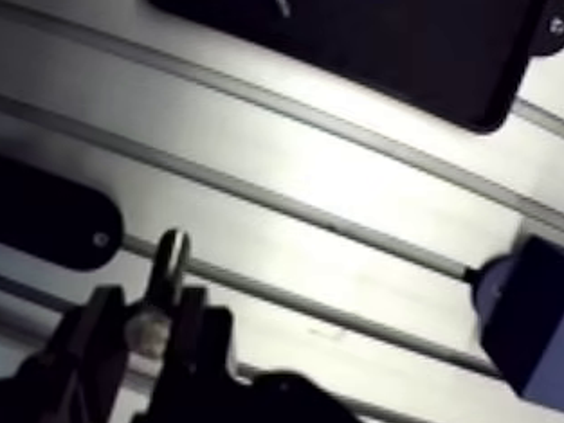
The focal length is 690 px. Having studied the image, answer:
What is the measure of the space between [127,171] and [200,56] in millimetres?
73

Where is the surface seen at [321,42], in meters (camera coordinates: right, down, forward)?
(0.020, -0.087, 0.349)

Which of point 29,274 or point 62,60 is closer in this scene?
point 62,60

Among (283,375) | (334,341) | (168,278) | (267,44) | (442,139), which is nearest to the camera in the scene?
(283,375)

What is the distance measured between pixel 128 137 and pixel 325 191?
0.11 m

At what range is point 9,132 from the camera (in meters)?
0.36

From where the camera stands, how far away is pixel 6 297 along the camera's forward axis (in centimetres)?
37.8

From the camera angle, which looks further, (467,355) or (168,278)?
(467,355)

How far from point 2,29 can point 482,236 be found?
0.952 ft

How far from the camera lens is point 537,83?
0.36 m

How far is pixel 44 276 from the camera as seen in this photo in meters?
0.38

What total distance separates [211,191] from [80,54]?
0.10 m

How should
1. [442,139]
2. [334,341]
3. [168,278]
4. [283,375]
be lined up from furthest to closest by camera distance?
[334,341] > [442,139] > [168,278] > [283,375]

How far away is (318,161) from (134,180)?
0.10 m

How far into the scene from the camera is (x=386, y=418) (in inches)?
16.34

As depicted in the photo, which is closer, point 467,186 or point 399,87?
point 399,87

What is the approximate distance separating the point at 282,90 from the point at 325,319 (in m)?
0.13

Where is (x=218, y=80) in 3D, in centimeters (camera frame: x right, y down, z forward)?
(-3.3, -7.0, 36.3)

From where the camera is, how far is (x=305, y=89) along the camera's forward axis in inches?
14.13

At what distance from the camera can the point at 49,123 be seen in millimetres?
362

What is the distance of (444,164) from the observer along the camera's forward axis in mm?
379

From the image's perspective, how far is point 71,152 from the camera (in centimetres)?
36.1

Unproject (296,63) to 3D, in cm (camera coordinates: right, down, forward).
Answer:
(0.8, -7.7, 35.5)
